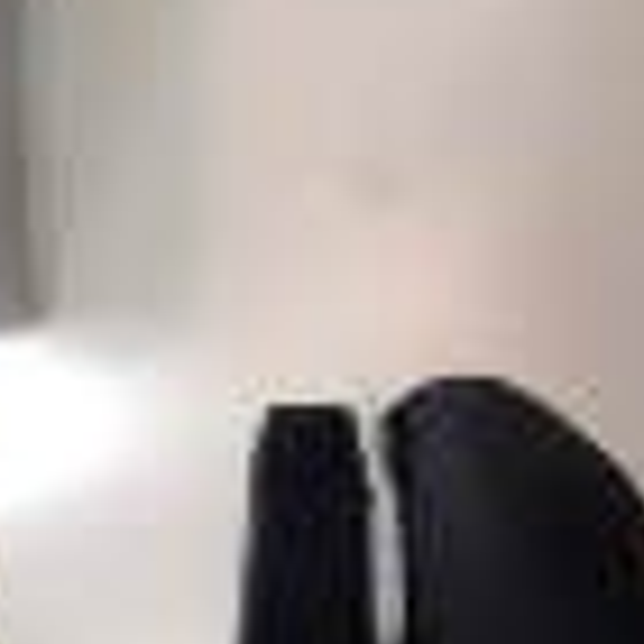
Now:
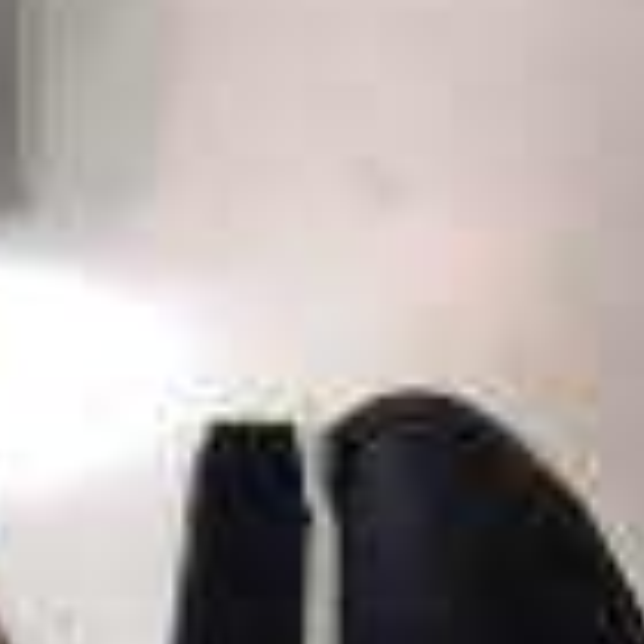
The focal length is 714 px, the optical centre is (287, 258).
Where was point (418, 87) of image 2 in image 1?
[444, 271]
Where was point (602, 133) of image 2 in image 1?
[610, 335]
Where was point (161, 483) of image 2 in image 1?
[195, 588]
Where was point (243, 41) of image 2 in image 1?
[270, 198]
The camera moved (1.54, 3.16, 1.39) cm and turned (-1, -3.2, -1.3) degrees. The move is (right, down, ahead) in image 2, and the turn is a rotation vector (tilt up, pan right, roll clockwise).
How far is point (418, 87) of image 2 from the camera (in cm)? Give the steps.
Same point in image 1: (444, 271)
Lens distortion: small
With the camera's turn undone = (444, 271) rotated by (1, 3.2, 1.3) degrees = (486, 263)
Shift in y = 263 - 87 = 176 px
Pixels from centre = 263 - 258 = 5 px
Depth = (focal length · move down - pixels from centre · move ahead) / shift = (714 · 3.16 - 5 · 1.39) / 176 = (2256.24 - 6.95) / 176 = 2249.29 / 176 = 12.8 cm
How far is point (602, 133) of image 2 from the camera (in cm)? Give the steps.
Same point in image 1: (610, 335)
Lens distortion: too large to triangulate
Depth ≈ 10.1 cm
